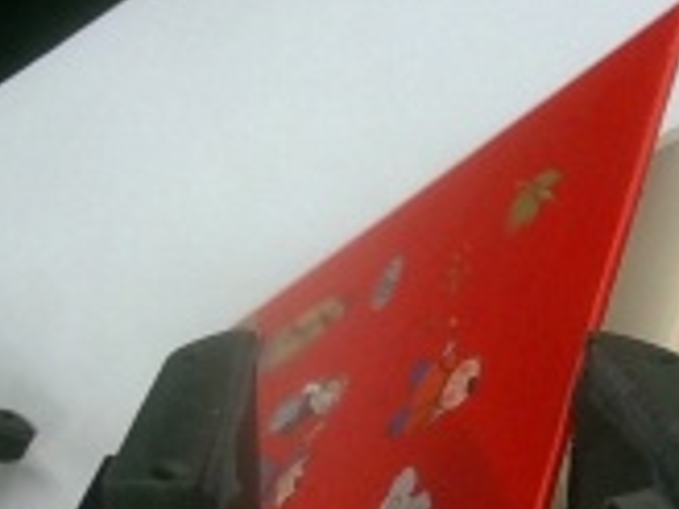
1. How much is the distance from the surface at (300, 80) to the surface at (163, 333)? (in cm)
15.7 centimetres
2. Checking: how far is the surface at (163, 333) from my camera right now? (in cm)
36.5 centimetres
3. The surface at (300, 80) is how far from the camera? (in cm)
45.5 centimetres
4. Can you tell how far the surface at (300, 242) is from the camera? (in cm)
38.3 centimetres
5. What's the 3D distance the surface at (378, 200) to the surface at (151, 498)? (in cm)
32.4 centimetres
6. Quick check: how far is the surface at (93, 225) from the surface at (35, 465)? (in cm)
12.3 centimetres
7. i need the depth for the surface at (35, 465)
(in cm)
33.6 centimetres
